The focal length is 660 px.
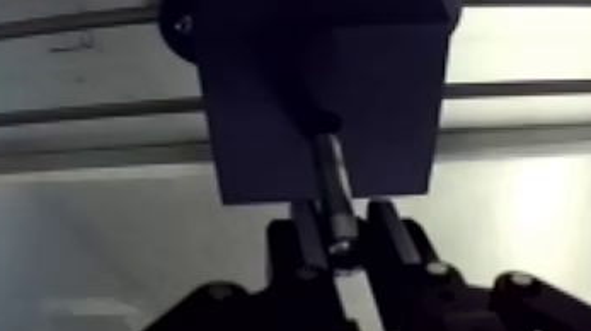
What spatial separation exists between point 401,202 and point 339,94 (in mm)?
146

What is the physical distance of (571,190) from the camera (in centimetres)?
32.9

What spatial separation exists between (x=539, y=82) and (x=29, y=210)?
26.6 cm

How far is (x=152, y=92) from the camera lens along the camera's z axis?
0.931 feet

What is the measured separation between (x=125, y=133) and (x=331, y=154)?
143 mm

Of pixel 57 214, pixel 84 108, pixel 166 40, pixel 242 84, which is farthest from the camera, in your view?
pixel 57 214

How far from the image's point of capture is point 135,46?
0.871ft

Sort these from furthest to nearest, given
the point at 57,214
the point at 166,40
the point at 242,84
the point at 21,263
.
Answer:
the point at 21,263
the point at 57,214
the point at 166,40
the point at 242,84

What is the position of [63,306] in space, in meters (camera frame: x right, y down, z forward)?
(-0.148, 0.091, 0.397)

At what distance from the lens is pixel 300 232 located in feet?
0.525

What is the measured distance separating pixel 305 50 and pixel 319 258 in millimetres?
67

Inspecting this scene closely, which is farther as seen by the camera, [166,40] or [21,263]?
[21,263]

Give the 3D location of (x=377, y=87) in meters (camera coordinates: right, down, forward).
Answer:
(0.025, -0.023, 0.196)

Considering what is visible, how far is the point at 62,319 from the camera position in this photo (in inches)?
16.18

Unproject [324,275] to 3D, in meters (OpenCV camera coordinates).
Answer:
(0.006, 0.023, 0.137)

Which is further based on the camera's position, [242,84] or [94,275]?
[94,275]

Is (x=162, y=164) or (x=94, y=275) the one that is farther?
(x=94, y=275)

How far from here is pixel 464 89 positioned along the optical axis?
293mm

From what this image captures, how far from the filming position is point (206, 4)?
190 millimetres

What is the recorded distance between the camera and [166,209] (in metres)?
0.329

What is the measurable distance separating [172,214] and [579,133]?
0.212m

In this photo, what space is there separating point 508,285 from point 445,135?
0.180 meters

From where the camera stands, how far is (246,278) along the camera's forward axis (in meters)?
0.379
